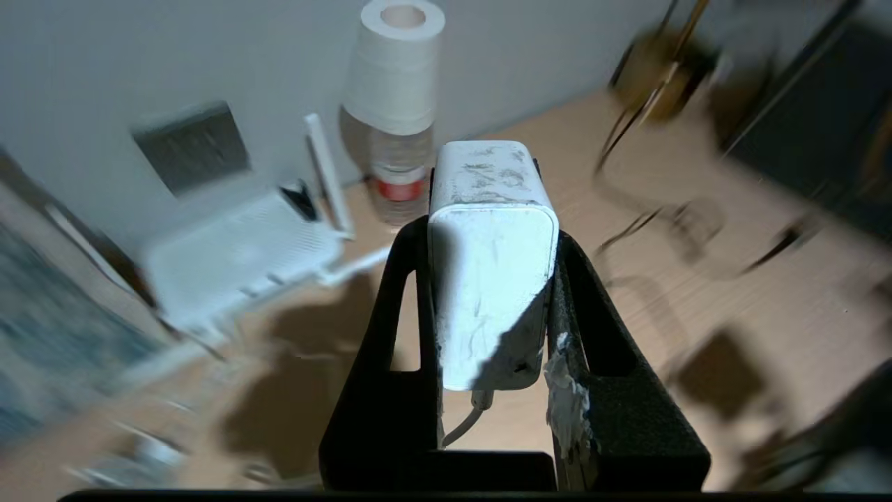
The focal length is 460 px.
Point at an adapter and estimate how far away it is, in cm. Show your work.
Location: (491, 278)
Endpoints: (431, 266), (554, 266)
Size in pixels = 554 - 431 = 123 px
True size ≈ 2.9 cm
Distance = focal length * true size / size in pixels = 460 * 2.9 / 123 = 10.8 cm
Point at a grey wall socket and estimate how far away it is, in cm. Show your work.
Location: (191, 147)
Endpoints: (151, 164), (239, 130)
Size in pixels = sqrt((239 - 151)^2 + (164 - 130)^2) = 94 px
True size ≈ 9.2 cm
Distance = focal length * true size / size in pixels = 460 * 9.2 / 94 = 45.0 cm
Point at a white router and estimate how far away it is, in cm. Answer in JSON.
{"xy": [237, 254], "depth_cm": 54.4}
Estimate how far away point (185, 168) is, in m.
0.48
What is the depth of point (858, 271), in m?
0.70
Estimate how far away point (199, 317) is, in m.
0.50
